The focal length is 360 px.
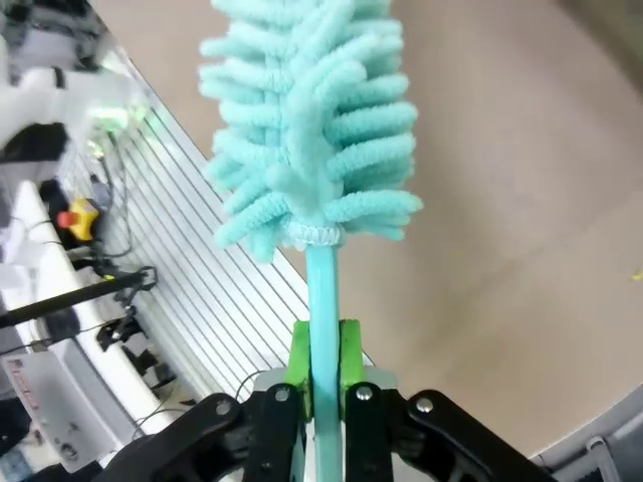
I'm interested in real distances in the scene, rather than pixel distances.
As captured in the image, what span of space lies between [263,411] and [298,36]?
0.363ft

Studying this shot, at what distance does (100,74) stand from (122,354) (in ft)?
2.032

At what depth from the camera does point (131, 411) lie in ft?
2.355

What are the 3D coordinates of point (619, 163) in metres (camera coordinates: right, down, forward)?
(0.313, -0.089, 0.283)

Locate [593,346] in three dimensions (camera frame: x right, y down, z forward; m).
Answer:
(0.310, 0.113, 0.324)

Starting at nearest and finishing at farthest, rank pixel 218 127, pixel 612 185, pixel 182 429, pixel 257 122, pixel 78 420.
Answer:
pixel 182 429
pixel 257 122
pixel 612 185
pixel 218 127
pixel 78 420

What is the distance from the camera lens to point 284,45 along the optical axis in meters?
0.100

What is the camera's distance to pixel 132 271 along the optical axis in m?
0.767

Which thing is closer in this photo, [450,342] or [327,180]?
[327,180]

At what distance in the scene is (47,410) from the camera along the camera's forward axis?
677 millimetres

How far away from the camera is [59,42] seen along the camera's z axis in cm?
154.8

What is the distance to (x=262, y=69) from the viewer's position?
0.339 feet

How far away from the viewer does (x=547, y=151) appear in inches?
12.41

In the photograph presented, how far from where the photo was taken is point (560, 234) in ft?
1.064

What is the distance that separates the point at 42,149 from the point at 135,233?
5.093 ft

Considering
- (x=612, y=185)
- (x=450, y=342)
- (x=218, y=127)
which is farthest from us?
(x=218, y=127)

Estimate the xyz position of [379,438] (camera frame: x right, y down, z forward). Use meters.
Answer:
(0.014, 0.047, 0.082)

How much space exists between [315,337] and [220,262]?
578 millimetres

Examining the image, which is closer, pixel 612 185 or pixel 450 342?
pixel 612 185

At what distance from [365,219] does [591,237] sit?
33.5 centimetres

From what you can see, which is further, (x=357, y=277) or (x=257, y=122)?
(x=357, y=277)

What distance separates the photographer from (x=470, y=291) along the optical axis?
0.373m

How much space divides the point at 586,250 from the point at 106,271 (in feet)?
3.040
